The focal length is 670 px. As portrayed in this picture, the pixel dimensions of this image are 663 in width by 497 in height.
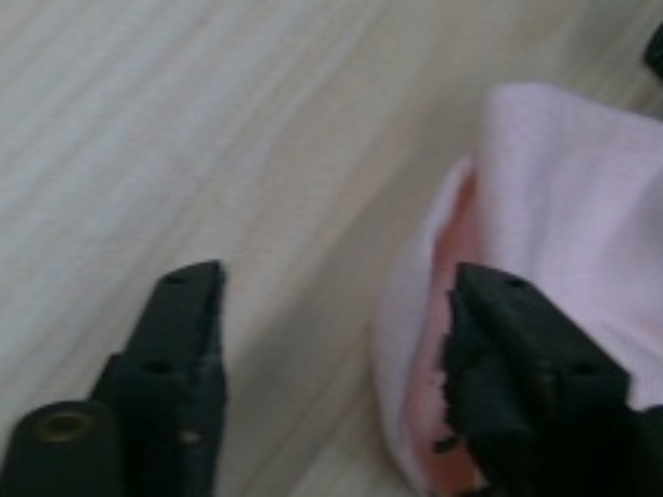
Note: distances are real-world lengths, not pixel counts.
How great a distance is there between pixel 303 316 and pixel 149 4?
0.073 meters

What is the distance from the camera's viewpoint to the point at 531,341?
0.252 feet

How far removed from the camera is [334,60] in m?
0.148

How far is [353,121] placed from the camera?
0.145 m

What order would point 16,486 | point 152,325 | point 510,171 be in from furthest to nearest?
point 510,171 → point 152,325 → point 16,486

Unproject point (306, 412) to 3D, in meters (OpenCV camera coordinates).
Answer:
(-0.005, 0.032, 0.129)

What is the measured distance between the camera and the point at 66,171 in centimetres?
13.0

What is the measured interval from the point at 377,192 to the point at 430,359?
0.051 m

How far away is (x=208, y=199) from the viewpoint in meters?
0.135

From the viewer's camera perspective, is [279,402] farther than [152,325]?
Yes

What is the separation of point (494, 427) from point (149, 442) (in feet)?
0.129

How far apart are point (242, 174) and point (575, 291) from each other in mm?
68

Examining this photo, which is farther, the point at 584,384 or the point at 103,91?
the point at 103,91

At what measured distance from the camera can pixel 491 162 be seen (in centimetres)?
12.0

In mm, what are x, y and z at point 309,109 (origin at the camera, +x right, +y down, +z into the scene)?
(-5, -29, 144)

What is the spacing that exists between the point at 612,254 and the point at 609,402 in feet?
0.215

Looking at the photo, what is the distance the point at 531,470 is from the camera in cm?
7.3

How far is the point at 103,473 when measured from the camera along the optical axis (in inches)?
2.40

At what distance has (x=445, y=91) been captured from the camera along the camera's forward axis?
0.151 meters

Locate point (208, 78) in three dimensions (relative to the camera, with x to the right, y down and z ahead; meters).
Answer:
(-0.026, -0.035, 0.141)

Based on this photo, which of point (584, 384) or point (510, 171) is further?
point (510, 171)

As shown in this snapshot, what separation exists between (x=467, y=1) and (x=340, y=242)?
6.5cm

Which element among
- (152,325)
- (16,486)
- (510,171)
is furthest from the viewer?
(510,171)
